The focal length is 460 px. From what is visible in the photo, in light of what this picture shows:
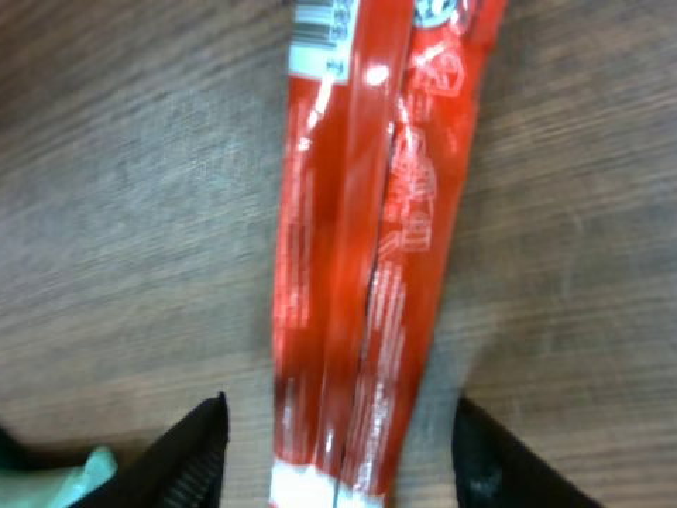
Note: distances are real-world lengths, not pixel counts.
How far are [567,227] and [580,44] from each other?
2.9 centimetres

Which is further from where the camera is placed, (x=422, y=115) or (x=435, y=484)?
(x=435, y=484)

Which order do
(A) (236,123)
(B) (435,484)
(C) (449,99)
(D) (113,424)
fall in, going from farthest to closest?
(D) (113,424) → (B) (435,484) → (A) (236,123) → (C) (449,99)

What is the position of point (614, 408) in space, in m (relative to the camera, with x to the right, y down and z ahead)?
(0.054, 0.030, 0.088)

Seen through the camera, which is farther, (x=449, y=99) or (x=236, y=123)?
(x=236, y=123)

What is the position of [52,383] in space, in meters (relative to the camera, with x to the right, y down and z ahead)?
(-0.082, 0.037, 0.131)

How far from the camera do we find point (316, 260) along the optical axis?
7.5cm

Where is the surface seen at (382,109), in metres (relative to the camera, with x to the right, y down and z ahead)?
(0.006, -0.020, 0.064)

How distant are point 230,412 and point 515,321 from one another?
0.240 ft

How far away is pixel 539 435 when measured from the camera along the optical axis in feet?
0.311

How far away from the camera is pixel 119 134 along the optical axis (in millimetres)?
93

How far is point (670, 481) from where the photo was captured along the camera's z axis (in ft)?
0.299

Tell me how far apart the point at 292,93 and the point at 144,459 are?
59 millimetres

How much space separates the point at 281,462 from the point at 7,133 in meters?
0.093

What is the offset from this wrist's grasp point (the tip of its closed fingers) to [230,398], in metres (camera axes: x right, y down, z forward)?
(-0.027, 0.002, 0.019)

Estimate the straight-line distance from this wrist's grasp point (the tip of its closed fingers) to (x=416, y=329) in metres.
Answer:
0.030

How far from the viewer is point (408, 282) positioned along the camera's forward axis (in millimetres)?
74

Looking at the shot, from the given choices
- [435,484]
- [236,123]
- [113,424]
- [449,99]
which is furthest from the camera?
[113,424]

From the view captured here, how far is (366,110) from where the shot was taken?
65 mm

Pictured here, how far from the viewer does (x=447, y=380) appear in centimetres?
9.5

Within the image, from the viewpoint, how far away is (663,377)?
8.3 cm

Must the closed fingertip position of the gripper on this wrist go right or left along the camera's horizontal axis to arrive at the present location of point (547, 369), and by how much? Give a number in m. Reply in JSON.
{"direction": "right", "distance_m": 0.041}

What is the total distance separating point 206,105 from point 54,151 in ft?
0.131

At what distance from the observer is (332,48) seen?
0.064 meters

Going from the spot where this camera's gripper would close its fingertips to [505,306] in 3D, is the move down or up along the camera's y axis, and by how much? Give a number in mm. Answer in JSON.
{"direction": "up", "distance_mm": 25}

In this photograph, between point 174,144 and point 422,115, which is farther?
point 174,144
